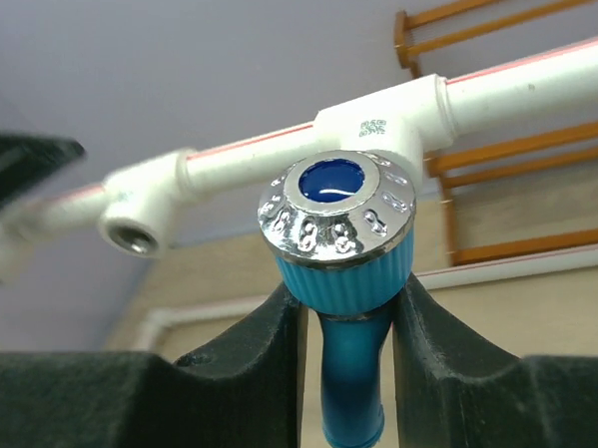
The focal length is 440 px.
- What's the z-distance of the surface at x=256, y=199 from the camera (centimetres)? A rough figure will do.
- 87 cm.
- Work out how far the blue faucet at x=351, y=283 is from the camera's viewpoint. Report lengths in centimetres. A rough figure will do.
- 9 cm.
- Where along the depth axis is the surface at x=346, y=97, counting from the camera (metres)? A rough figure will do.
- 0.65 m.
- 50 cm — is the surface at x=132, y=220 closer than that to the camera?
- Yes.
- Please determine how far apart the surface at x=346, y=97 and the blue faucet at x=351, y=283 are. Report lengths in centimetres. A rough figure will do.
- 60 cm.
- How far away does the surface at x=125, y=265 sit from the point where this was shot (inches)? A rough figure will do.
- 38 in.
